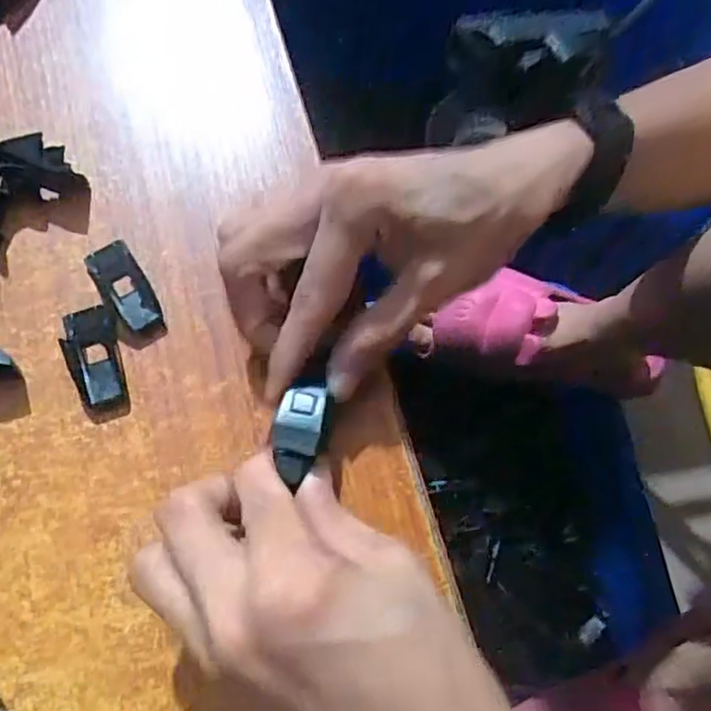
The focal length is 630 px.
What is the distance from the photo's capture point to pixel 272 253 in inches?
8.87

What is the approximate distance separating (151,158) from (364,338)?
0.450ft

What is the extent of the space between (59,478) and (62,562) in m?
0.031

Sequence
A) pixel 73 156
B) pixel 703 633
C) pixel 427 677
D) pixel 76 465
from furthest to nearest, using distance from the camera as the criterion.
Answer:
1. pixel 703 633
2. pixel 73 156
3. pixel 76 465
4. pixel 427 677

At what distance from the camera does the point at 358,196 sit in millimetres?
206

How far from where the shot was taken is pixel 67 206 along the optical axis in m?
0.271

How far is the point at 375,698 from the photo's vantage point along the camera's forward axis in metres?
0.155

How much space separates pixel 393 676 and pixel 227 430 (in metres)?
0.117

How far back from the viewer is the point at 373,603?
0.535 ft

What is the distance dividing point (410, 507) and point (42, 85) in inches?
9.90

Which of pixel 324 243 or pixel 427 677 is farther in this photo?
pixel 324 243

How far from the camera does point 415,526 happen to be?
0.762 ft

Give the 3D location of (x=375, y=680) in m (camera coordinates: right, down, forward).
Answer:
(0.005, 0.081, 0.155)

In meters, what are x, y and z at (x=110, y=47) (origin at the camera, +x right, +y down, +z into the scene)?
(-0.119, -0.150, 0.305)

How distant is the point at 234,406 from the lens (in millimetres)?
246

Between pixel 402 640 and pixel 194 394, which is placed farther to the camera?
pixel 194 394

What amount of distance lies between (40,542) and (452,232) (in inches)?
7.28

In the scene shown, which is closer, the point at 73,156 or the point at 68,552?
the point at 68,552

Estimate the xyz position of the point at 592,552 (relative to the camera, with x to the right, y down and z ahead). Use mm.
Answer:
(219, 183, 589)

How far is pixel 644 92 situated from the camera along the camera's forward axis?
31.9 centimetres

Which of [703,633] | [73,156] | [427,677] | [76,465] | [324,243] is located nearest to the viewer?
[427,677]

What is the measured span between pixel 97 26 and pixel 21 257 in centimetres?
13.0

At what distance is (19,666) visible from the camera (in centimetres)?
21.0
